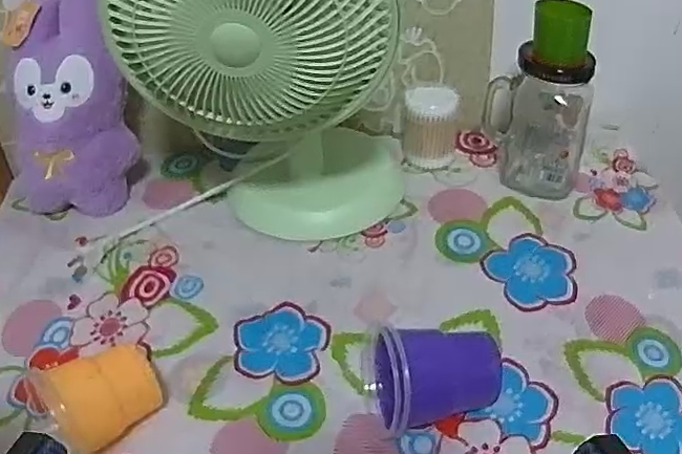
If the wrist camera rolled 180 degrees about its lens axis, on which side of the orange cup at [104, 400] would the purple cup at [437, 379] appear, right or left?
left
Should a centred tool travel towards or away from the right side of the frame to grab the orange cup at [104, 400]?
away from
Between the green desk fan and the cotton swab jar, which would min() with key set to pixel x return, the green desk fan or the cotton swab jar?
the green desk fan
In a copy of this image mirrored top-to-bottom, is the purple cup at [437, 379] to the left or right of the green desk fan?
right
